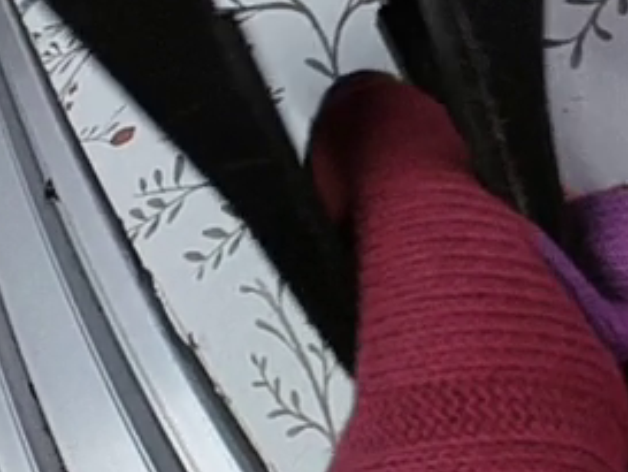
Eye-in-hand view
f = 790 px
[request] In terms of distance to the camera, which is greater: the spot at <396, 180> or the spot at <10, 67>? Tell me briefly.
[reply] It would be the spot at <10, 67>.
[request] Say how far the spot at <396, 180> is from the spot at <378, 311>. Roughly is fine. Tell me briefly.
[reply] Around 2 cm.
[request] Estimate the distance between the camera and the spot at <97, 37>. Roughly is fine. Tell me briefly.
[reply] The spot at <97, 37> sits about 8 cm away.
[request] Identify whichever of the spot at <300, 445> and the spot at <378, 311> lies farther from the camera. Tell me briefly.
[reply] The spot at <300, 445> is the more distant one.
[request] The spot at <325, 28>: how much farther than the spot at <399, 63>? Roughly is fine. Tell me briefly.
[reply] By about 6 cm.
